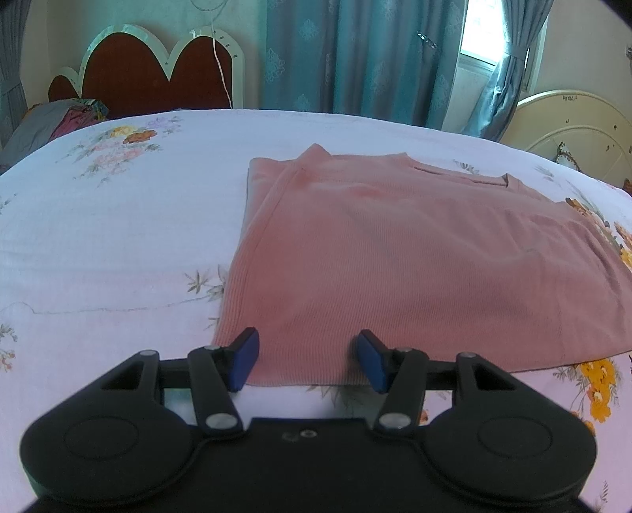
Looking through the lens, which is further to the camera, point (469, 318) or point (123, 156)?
point (123, 156)

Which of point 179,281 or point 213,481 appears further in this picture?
point 179,281

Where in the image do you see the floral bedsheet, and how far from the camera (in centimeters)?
[119,237], 20.8 centimeters

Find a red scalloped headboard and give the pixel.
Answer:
(158, 75)

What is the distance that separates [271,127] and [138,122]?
28.3 cm

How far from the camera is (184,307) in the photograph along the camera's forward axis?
0.534 feet

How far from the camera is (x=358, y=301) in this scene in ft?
0.548

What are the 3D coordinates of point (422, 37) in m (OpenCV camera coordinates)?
(0.470, -0.955, 0.873)

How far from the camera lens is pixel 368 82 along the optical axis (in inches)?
42.88

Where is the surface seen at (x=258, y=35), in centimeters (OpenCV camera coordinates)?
(-23.0, -105.7, 101.7)

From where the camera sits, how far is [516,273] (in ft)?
0.594

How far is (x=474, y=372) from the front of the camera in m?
0.080

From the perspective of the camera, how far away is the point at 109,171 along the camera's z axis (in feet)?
0.977

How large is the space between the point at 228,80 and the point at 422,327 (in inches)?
55.68

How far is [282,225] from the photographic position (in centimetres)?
20.5

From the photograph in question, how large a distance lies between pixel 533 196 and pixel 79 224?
1.855ft

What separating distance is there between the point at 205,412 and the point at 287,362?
0.084m

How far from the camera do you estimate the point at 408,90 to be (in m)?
1.072

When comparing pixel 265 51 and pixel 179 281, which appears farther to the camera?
pixel 265 51
